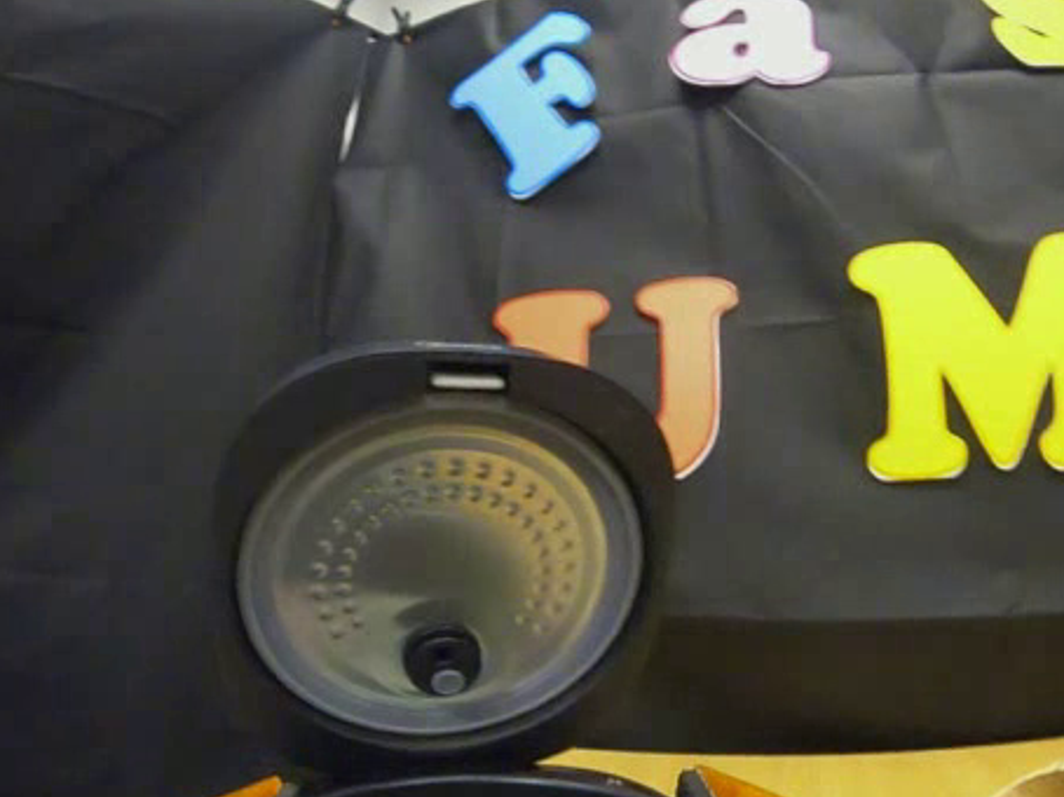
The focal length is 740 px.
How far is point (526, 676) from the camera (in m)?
0.372
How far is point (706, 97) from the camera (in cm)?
82.5
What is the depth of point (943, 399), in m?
0.658
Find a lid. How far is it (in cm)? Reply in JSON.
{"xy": [444, 474], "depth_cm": 31.6}
